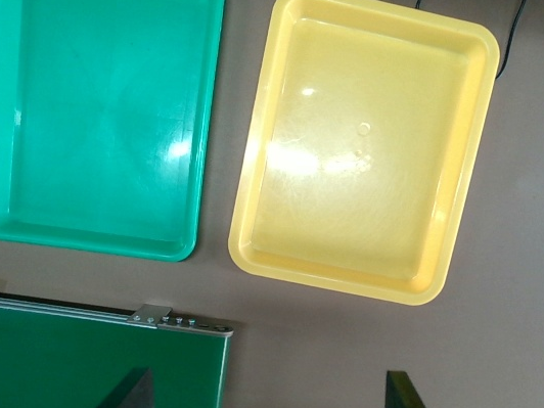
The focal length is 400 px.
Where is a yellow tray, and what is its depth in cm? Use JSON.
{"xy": [374, 89], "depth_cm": 47.7}
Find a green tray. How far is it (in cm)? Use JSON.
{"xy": [99, 74], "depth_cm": 46.5}
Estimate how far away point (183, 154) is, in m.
0.478
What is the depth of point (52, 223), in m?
0.481
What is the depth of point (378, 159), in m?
0.486
